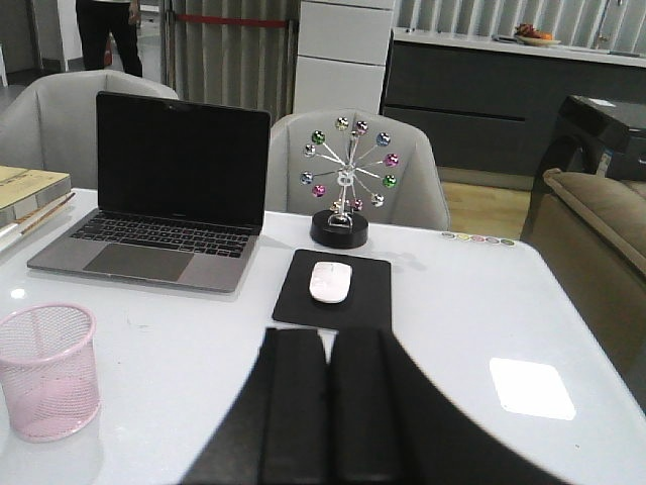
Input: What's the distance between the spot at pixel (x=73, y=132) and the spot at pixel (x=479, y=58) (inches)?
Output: Just about 106.9in.
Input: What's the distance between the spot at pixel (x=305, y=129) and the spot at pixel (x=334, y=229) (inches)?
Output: Just about 14.0in.
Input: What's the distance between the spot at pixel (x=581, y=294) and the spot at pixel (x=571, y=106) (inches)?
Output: Just about 41.4in.
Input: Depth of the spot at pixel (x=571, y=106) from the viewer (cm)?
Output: Its depth is about 210.0cm.
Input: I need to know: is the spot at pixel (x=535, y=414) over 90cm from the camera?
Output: no
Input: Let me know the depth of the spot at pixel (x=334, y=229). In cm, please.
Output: It's roughly 86.3cm from the lens.
